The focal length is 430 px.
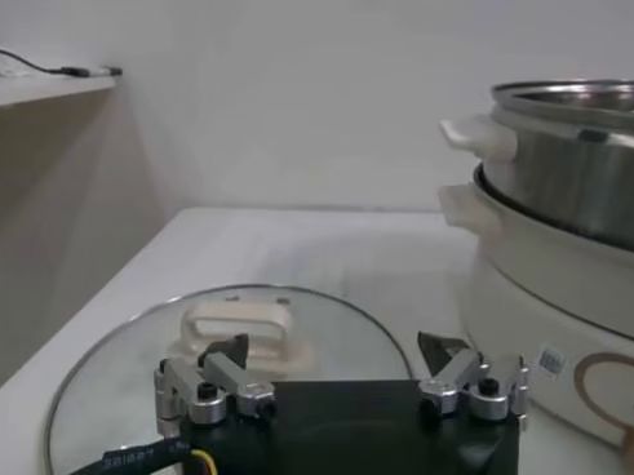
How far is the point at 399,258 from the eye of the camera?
551 mm

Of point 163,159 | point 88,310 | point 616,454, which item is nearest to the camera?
point 616,454

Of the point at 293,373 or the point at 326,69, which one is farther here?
the point at 326,69

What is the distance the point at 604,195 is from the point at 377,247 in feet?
1.165

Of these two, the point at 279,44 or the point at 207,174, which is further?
the point at 207,174

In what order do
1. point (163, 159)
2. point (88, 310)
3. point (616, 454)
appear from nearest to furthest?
1. point (616, 454)
2. point (88, 310)
3. point (163, 159)

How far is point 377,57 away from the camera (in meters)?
0.611

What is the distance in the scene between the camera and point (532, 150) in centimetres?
27.5

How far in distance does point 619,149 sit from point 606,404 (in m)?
0.162

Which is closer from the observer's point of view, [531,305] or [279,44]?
[531,305]

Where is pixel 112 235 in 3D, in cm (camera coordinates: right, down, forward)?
(-37.1, -0.3, 76.5)

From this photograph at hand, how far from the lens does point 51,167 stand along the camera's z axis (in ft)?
2.357

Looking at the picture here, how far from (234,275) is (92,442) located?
24.6 centimetres

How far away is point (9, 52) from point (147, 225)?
33.2cm

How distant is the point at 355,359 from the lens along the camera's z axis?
0.368 metres

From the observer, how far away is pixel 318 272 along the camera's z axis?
1.698 ft

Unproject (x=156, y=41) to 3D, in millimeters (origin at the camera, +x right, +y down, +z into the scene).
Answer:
(-238, -290, 626)

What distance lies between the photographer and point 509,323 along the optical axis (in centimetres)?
32.0

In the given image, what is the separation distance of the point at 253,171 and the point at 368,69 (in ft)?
0.781

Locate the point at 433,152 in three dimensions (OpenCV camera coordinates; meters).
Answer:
(0.180, -0.131, 0.660)

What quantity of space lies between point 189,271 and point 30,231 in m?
0.457

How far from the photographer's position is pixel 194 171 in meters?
0.705

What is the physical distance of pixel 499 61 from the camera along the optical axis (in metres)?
0.599
